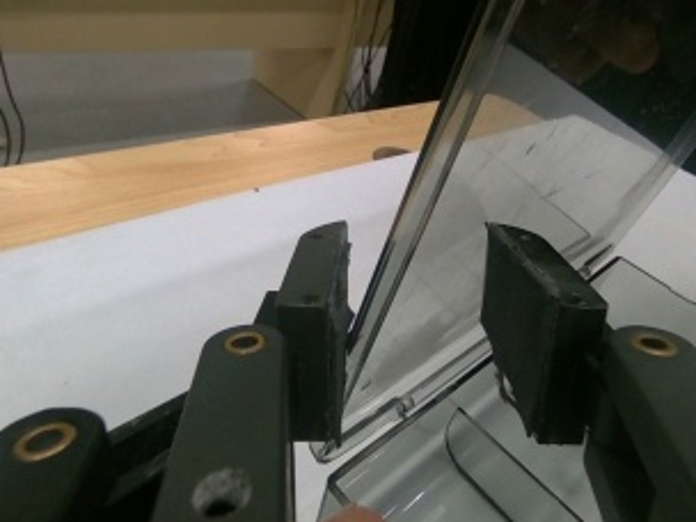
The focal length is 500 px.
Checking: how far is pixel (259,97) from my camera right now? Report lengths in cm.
roughly 205.7cm
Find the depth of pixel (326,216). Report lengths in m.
roughly 0.284m
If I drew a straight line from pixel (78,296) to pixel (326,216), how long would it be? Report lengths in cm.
roughly 13.1cm
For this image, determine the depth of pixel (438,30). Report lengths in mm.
roughly 1316mm
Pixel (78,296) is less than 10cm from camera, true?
no
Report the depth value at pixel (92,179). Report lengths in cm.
roughly 30.1cm
